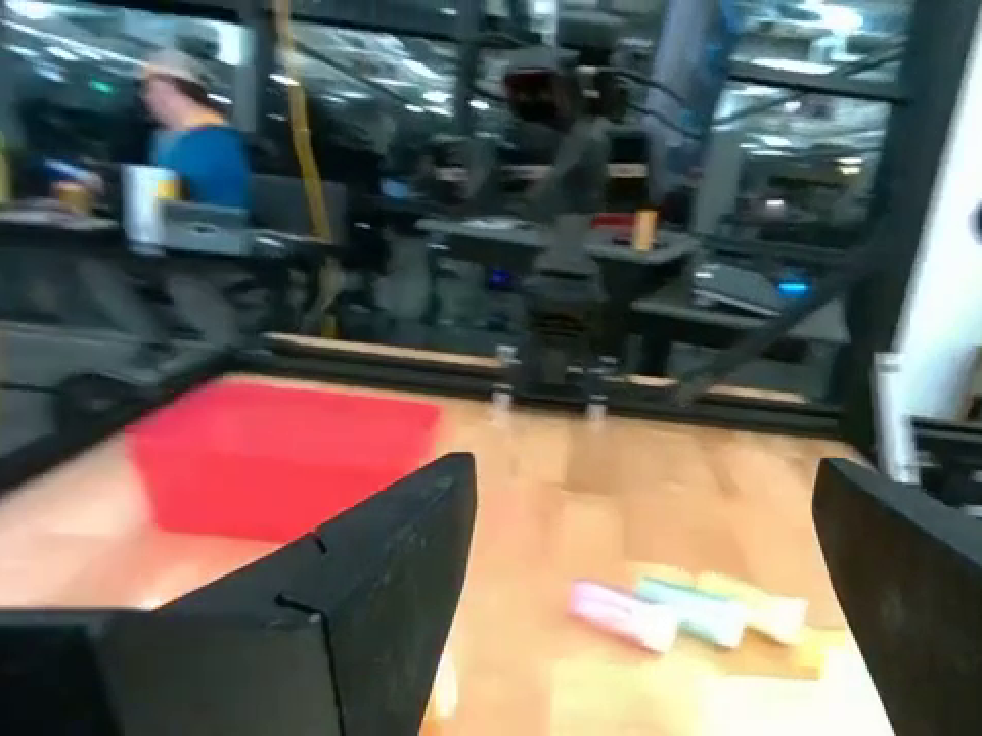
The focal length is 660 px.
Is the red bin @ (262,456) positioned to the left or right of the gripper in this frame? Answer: Left
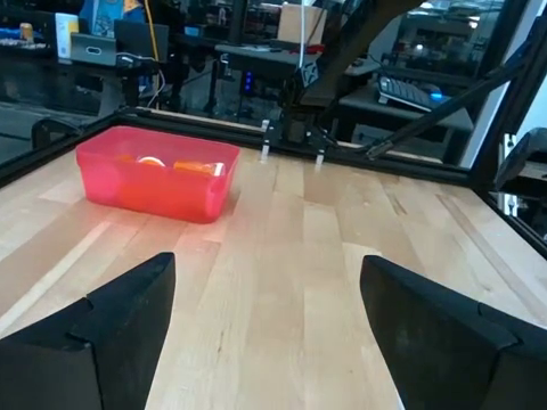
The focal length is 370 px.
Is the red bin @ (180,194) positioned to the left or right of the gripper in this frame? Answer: Left
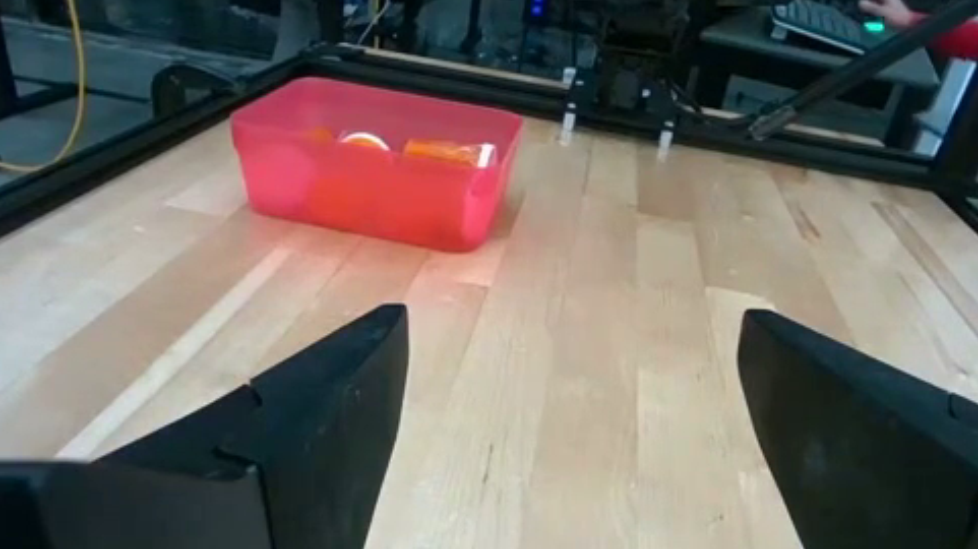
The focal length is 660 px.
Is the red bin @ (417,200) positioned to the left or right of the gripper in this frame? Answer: Left
